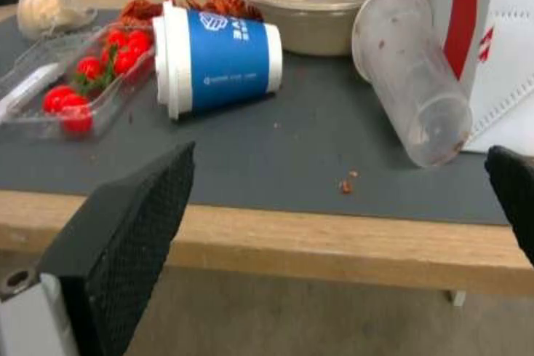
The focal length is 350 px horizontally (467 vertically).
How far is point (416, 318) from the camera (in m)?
1.079
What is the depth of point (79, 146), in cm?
35.9
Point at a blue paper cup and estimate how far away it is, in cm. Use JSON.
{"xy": [217, 61], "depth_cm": 35.2}
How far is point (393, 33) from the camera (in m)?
0.334
